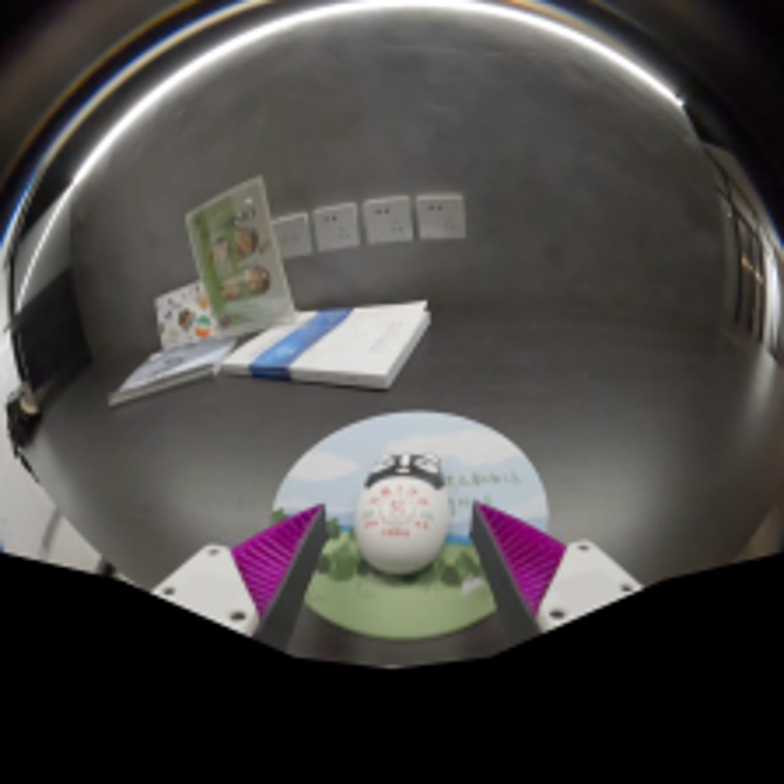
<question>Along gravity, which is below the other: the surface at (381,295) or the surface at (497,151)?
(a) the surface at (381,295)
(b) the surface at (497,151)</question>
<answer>(a) the surface at (381,295)</answer>
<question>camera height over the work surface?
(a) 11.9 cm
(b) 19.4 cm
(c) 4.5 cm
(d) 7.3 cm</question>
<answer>(b) 19.4 cm</answer>
